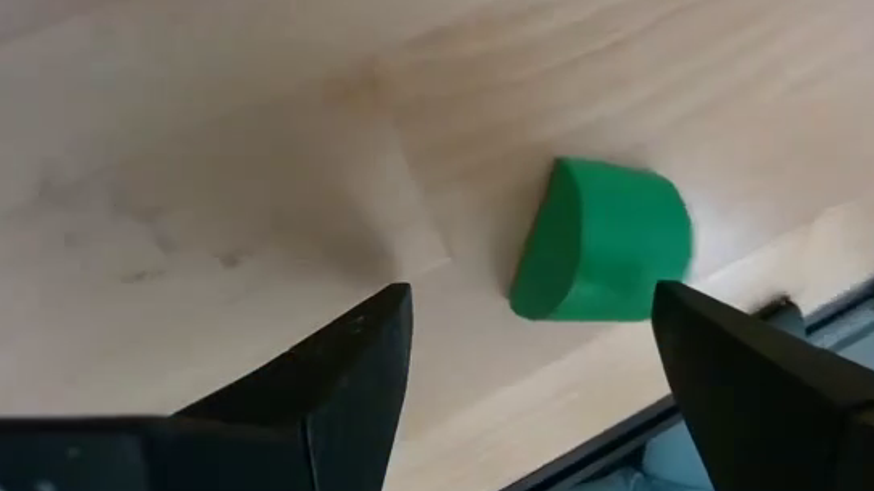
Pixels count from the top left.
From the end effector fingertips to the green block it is 2 cm.
